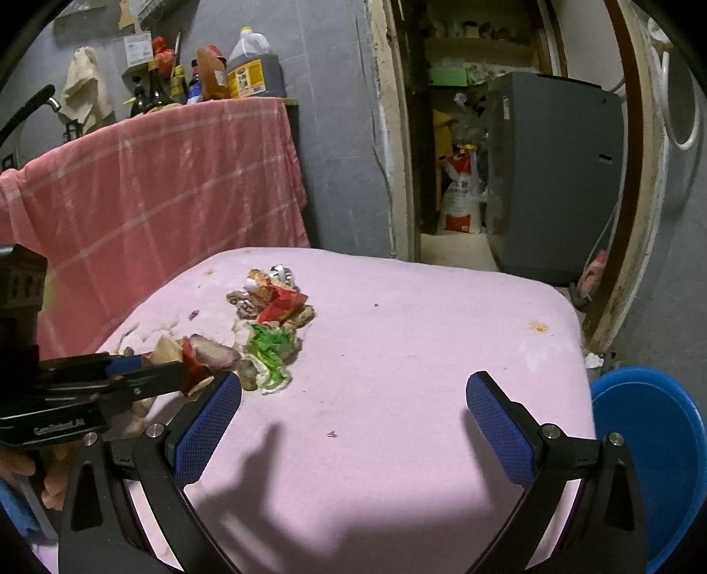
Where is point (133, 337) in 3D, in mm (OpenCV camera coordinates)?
(-223, 44, 211)

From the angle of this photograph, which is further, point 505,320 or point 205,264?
point 205,264

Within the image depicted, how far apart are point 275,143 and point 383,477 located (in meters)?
0.593

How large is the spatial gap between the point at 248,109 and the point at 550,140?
0.924 m

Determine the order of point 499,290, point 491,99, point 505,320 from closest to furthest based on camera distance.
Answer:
1. point 505,320
2. point 499,290
3. point 491,99

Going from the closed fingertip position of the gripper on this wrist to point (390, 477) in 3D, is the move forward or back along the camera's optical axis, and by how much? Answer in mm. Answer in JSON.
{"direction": "back", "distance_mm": 22}

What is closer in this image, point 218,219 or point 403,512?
point 403,512

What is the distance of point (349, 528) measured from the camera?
0.284 ft

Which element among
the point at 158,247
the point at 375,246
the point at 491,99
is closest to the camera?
the point at 158,247

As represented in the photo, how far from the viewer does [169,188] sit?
0.310 metres

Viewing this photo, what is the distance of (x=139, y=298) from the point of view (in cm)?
29.9

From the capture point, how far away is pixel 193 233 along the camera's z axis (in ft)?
1.223

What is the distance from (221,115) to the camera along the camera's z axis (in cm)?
35.3

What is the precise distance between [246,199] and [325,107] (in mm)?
311

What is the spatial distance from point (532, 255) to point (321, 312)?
1028 millimetres

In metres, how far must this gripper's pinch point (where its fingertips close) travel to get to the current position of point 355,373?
0.040

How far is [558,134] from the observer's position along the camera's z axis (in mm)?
598

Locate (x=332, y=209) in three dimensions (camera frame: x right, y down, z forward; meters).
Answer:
(-0.050, -0.228, 0.702)

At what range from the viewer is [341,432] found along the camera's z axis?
13.2cm

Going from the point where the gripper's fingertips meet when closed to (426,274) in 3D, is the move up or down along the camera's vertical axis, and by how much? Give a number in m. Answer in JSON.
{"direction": "up", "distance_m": 0.056}

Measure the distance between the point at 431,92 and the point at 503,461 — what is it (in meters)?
1.702

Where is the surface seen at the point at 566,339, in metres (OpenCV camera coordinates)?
(0.160, 0.033, 0.153)

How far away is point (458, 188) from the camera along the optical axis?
52.68 inches

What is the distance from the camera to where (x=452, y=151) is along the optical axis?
1.287 meters

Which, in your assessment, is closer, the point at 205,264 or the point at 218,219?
the point at 205,264

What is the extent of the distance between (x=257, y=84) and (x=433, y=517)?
0.748 metres

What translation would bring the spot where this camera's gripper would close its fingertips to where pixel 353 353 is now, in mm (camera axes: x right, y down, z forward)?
(1, 4, 54)
